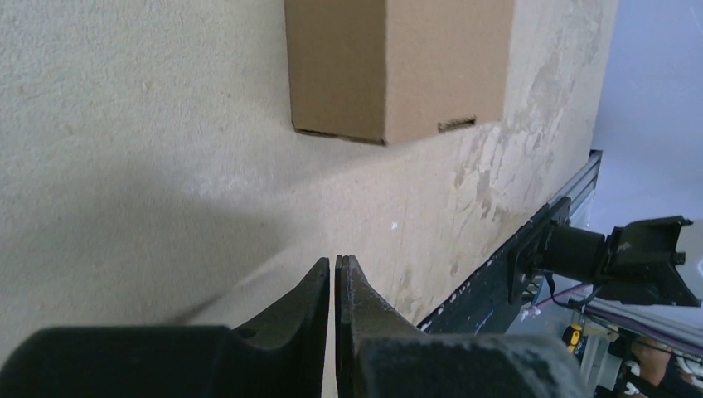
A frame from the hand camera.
- For this image, determine the depth of point (429, 260). (in inches) Return JSON.
- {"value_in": 10.4}
- Looking at this photo, what's the depth of point (400, 127) in inches? Return JSON.
- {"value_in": 4.6}
- Tell me the distance between point (45, 20) and point (24, 308). (in inches) Return JSON.
- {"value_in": 3.0}
- At what distance from the camera does point (342, 332) appear in inches? Return JSON.
- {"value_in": 3.1}
- How far does the camera sit from point (45, 20) in inches? Return JSON.
- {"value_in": 3.4}
- Please tell me the depth of point (24, 308) as seen from the camera. (in inches) Return JSON.
- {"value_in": 3.8}
- If I drew a straight line from point (356, 160) to point (235, 151), how long would it be in inches? Return JSON.
- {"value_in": 2.6}
- What's the distance from my viewpoint to point (356, 160) in inches? Return JSON.
- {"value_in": 7.1}
